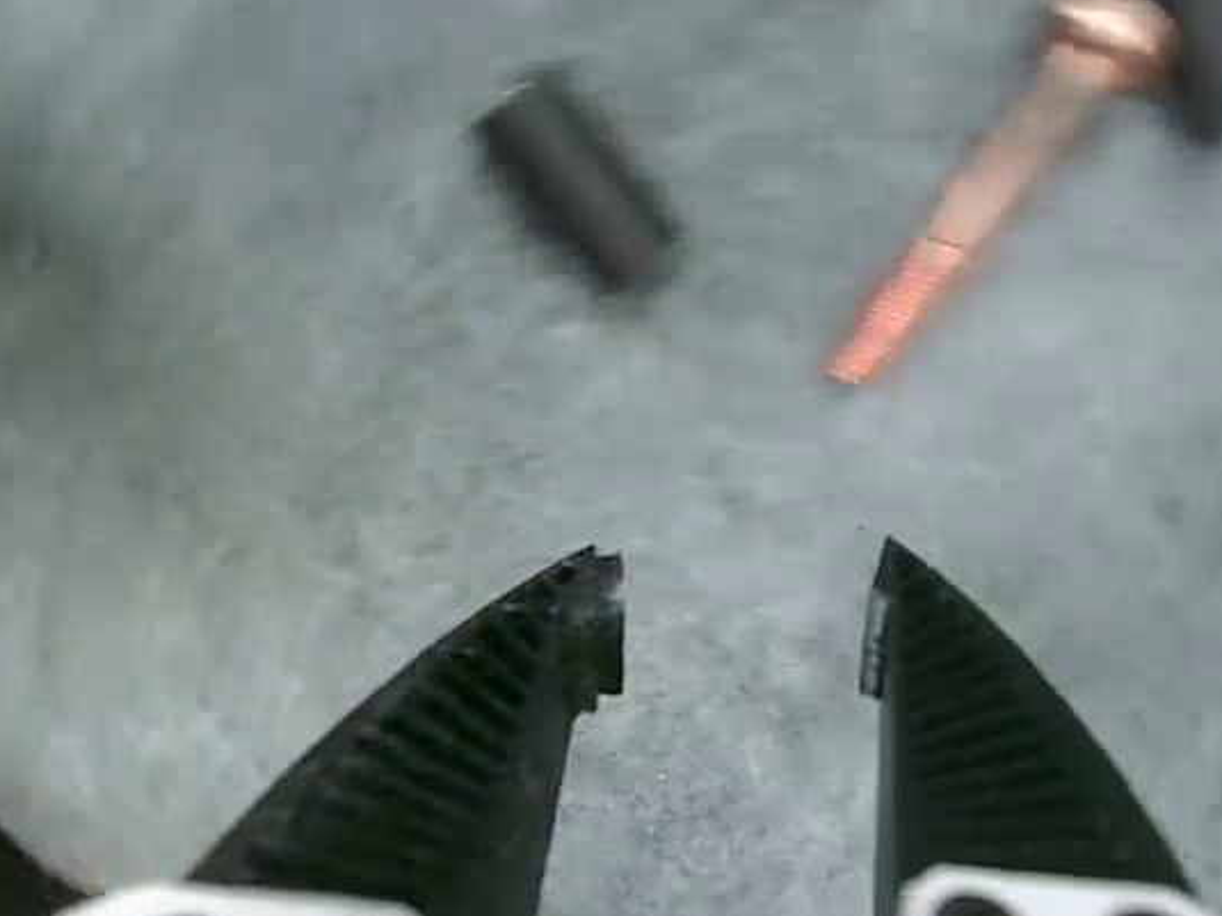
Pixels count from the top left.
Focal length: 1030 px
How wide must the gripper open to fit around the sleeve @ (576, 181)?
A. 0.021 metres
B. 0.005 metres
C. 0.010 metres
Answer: A.
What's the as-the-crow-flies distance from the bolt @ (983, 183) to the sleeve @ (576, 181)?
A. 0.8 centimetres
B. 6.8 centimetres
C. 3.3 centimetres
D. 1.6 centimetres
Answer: B.
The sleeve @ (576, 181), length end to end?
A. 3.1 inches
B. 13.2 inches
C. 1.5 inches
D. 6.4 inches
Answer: C.
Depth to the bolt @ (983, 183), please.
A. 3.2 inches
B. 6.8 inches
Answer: B.
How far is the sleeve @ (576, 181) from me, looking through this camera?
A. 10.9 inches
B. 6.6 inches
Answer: B.
